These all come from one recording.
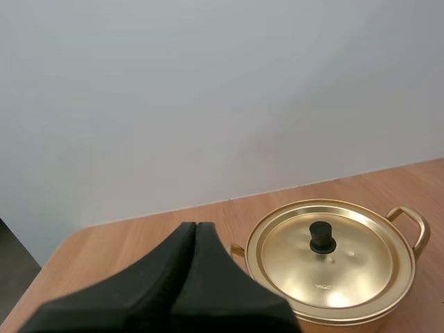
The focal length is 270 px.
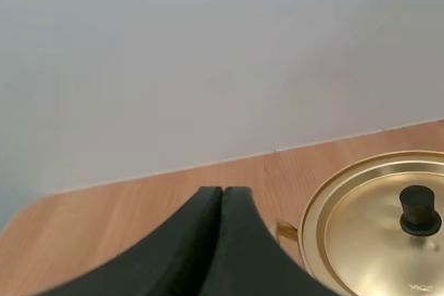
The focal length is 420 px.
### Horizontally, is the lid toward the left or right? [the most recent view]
right

